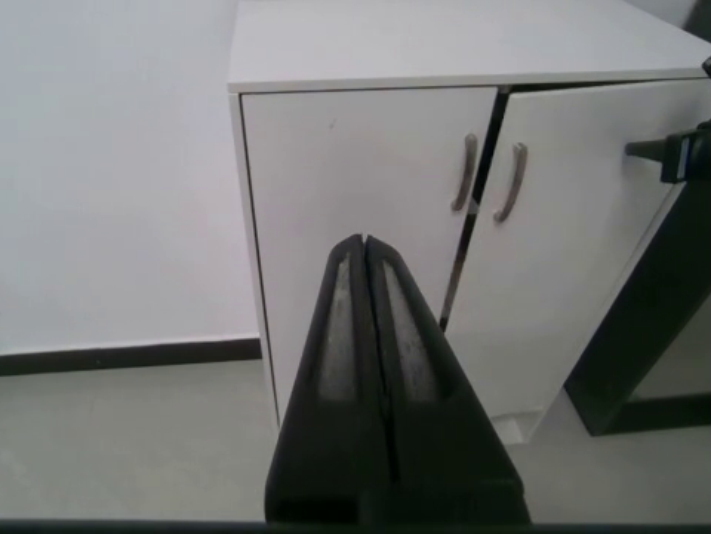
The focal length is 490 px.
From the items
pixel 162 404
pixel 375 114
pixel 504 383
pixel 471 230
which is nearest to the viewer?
pixel 375 114

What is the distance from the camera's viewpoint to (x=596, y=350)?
0.974m

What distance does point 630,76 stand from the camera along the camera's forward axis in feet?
1.543

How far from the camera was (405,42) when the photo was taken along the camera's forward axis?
49.8cm

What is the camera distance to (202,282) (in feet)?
3.083

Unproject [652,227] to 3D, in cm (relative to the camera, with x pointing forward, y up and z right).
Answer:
(62.3, 4.8, 36.4)

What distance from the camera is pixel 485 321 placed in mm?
712

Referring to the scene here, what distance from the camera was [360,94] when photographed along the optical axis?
0.442 meters

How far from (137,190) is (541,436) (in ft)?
3.044

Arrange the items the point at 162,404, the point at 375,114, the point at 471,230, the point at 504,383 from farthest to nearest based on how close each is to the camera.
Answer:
the point at 162,404 > the point at 504,383 > the point at 471,230 > the point at 375,114

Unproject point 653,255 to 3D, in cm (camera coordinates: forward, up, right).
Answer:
(81.3, 1.8, 47.7)

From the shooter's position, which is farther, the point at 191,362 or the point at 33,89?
the point at 191,362

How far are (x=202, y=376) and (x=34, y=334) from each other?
0.353m

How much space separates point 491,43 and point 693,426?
3.295 feet

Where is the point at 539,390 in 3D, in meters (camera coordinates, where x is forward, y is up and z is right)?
(0.874, -0.217, 0.322)

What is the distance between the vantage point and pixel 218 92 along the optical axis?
68.8 centimetres

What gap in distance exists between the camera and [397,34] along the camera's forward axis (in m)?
0.515

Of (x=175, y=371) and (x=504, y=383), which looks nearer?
(x=504, y=383)

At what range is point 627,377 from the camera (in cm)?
89.4

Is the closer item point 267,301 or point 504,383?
point 267,301

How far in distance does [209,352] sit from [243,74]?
2.536ft

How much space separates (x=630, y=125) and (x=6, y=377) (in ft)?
4.053

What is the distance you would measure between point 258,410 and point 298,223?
2.045 feet
